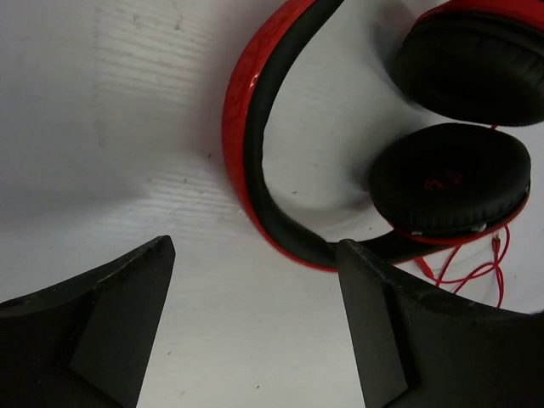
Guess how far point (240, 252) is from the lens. 8.5 inches
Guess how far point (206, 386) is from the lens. 10.1 inches
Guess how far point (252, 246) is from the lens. 8.7 inches
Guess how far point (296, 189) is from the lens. 8.5 inches
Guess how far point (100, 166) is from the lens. 6.2 inches
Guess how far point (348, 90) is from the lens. 8.0 inches
